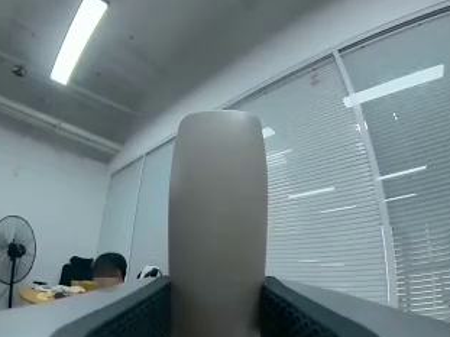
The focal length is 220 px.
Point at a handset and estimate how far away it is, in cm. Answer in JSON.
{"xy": [219, 275], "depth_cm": 8.8}
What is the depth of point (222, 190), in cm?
9.3
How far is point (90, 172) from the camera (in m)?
2.990
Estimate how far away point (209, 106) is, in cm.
183.1
